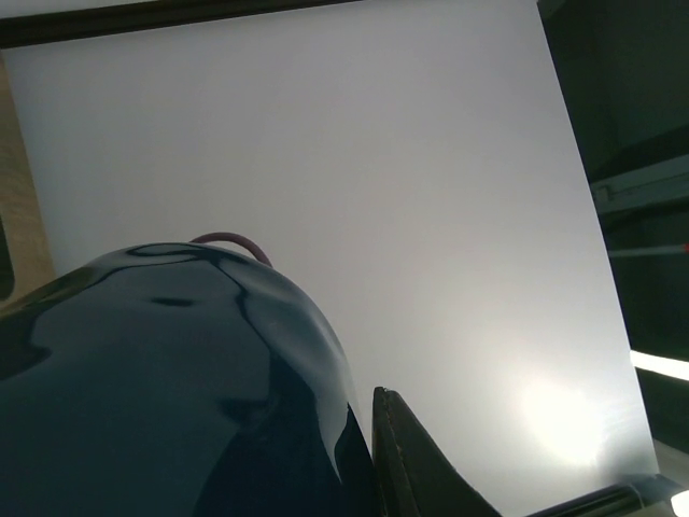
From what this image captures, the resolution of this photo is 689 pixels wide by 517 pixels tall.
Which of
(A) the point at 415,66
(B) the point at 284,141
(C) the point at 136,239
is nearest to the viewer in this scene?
(C) the point at 136,239

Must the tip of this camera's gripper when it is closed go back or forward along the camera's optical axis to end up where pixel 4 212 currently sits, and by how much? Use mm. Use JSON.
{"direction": "forward", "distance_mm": 425}

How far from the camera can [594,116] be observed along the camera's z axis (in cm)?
249.8

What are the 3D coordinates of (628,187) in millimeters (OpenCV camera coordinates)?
(1593, -424, 2381)

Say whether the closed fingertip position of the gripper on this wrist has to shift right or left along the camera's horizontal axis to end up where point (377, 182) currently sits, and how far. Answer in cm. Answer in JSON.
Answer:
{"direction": "right", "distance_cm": 4.9}

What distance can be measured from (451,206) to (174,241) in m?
0.483

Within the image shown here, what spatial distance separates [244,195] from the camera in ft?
2.325

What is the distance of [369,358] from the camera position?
73.0 cm

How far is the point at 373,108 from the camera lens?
75.3 centimetres

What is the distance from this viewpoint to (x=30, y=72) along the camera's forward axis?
26.11 inches

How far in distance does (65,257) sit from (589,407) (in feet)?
3.156

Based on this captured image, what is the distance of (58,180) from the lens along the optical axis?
65.9cm

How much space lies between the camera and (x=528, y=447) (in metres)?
0.774

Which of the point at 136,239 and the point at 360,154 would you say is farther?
the point at 360,154

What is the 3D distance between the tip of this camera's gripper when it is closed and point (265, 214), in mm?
644

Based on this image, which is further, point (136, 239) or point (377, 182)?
point (377, 182)

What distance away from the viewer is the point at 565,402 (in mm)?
793

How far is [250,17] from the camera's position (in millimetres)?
726

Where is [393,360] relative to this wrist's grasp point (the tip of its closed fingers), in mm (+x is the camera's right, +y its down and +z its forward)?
(77, 136, 642)

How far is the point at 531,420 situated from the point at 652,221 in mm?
2082

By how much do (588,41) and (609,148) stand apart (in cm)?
63.8

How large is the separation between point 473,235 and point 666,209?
81.25 inches

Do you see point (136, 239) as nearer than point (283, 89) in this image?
Yes

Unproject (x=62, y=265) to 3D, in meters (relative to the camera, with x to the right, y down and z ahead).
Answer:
(-0.447, 0.005, 0.652)

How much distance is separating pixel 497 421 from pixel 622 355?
0.294 meters

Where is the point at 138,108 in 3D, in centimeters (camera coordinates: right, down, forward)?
(-34.7, -25.3, 68.8)

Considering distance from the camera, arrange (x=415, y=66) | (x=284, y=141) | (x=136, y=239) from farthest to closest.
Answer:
(x=415, y=66), (x=284, y=141), (x=136, y=239)
